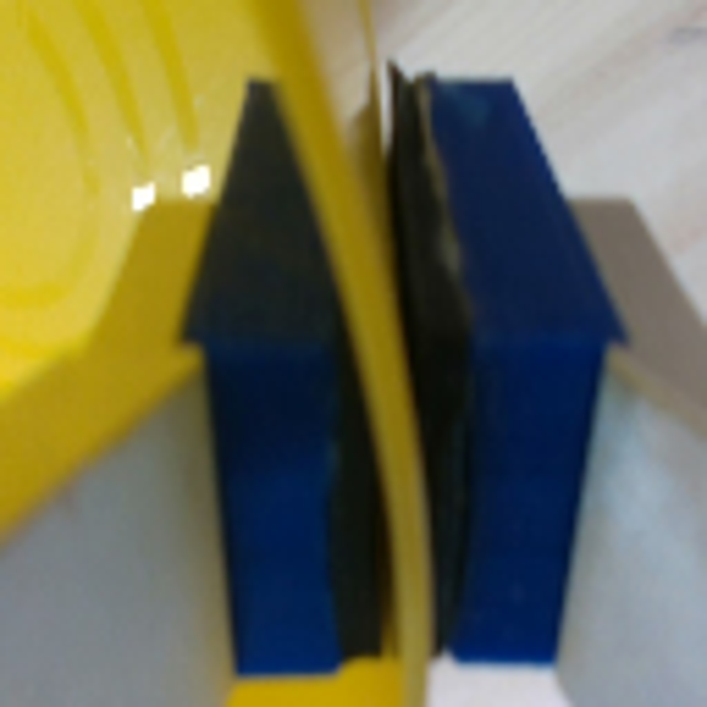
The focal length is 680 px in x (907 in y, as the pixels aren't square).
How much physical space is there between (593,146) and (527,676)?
0.116 m

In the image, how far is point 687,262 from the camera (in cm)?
13.8

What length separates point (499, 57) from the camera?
0.123 meters

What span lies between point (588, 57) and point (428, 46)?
0.092 feet

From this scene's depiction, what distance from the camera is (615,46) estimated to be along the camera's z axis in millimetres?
120

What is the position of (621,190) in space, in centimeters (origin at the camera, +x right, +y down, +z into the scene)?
(5.1, -2.3, 13.0)

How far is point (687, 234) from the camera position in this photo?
13.5cm

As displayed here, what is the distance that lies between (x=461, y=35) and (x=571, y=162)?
2.7cm

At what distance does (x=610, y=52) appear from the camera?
12.1 centimetres

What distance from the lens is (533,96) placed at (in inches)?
4.86

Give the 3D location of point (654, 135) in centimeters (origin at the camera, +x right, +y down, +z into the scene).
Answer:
(5.5, -3.0, 12.6)

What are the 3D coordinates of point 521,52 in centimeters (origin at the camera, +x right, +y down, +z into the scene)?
(3.0, -4.0, 12.1)

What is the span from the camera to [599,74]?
0.122m

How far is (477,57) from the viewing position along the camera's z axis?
123 mm

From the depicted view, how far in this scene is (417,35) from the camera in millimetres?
121
